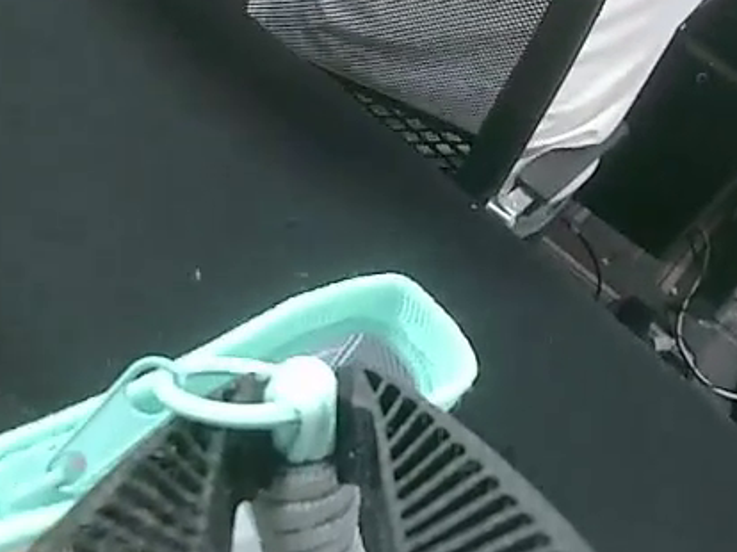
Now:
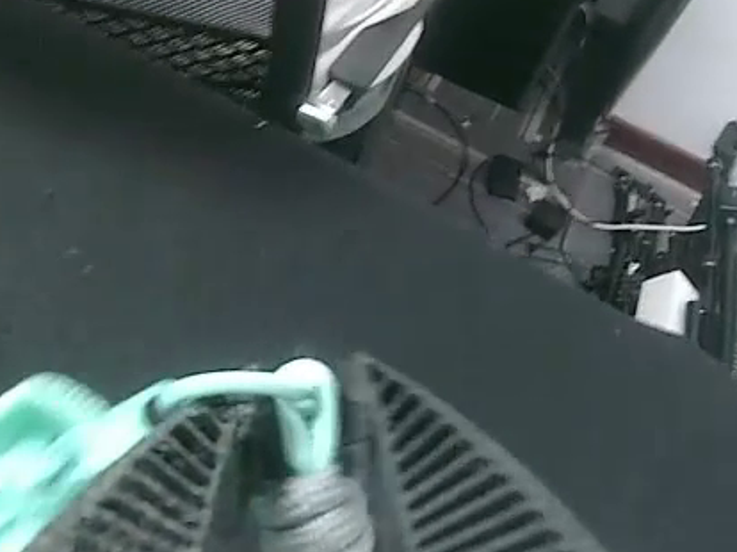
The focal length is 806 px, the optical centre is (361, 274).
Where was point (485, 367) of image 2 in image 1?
[648, 479]
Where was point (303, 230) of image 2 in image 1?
[498, 308]
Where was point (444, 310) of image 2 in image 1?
[616, 415]
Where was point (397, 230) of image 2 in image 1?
[583, 331]
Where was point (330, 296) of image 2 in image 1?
[514, 373]
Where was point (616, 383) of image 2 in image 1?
out of view
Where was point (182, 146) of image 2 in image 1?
[405, 209]
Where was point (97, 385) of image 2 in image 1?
hidden
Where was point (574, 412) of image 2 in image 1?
[728, 546]
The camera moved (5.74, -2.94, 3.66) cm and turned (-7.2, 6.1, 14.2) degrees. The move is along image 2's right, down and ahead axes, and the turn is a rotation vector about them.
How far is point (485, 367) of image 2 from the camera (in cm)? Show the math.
In image 1: (648, 479)
Lens distortion: small
Without the rotation = (648, 479) rotated by (7.2, -6.1, -14.2) degrees = (578, 308)
Parallax in x = 578 − 485 = 93 px
Pixels from centre = 578 − 361 = 217 px
Depth = (focal length × move right − pixels from centre × move ahead) ÷ parallax = (806 × 5.74 − 217 × 3.66) ÷ 93 = (4626.44 − 794.22) ÷ 93 = 3832.22 ÷ 93 = 41.2 cm
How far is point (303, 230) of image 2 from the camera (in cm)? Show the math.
In image 1: (498, 308)
Lens distortion: small
Without the rotation = (498, 308) rotated by (7.2, -6.1, -14.2) degrees = (404, 184)
Parallax in x = 404 − 303 = 101 px
Pixels from centre = 404 − 361 = 43 px
Depth = (focal length × move right − pixels from centre × move ahead) ÷ parallax = (806 × 5.74 − 43 × 3.66) ÷ 101 = (4626.44 − 157.38) ÷ 101 = 4469.06 ÷ 101 = 44.2 cm
